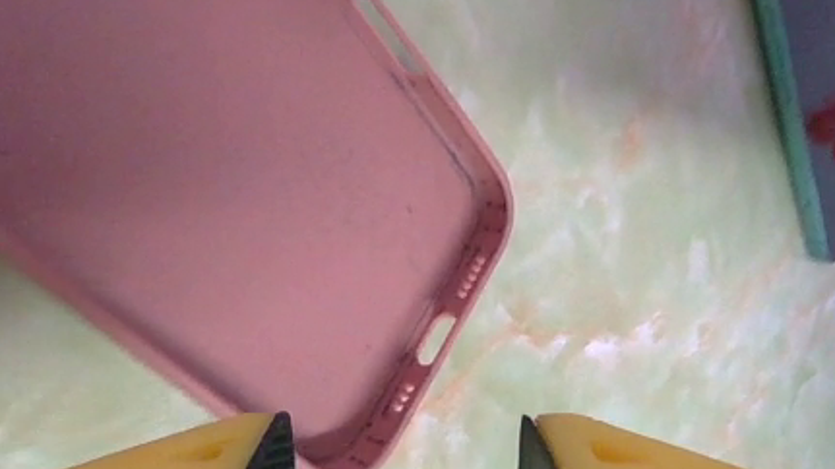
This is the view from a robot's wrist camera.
<question>Moving sideways at a steady speed, the pink case at <99, 43> would exit the picture quickest by heading which way, left or right?</question>
<answer>left</answer>
<question>Which side edge of the frame is the pink case at <99, 43> closest to: right or left?</question>
<answer>left</answer>
